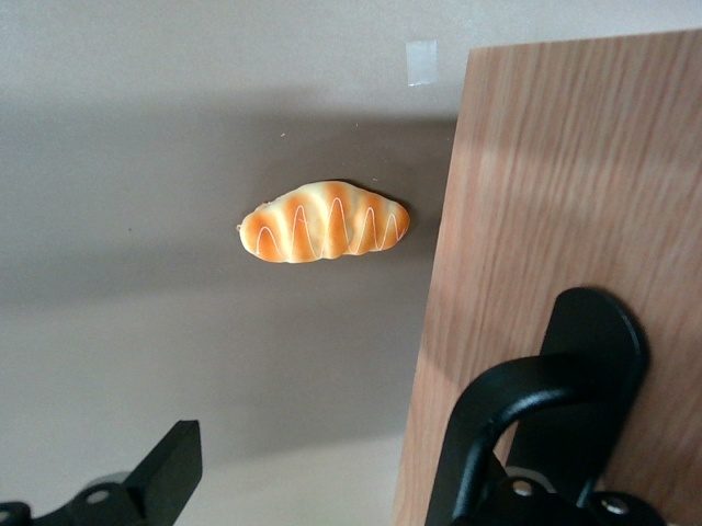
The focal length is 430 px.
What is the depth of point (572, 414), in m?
0.120
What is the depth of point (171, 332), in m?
0.368
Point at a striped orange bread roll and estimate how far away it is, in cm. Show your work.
Location: (330, 219)
Edge pixels: (239, 232), (405, 209)
Apparent size = √((405 − 239)² + (232 − 209)²) = 168 px
Actual size ≈ 13.4 cm
Depth = focal length × actual size / apparent size = 430 × 13.4 / 168 = 34.3 cm
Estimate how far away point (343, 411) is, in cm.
45.1
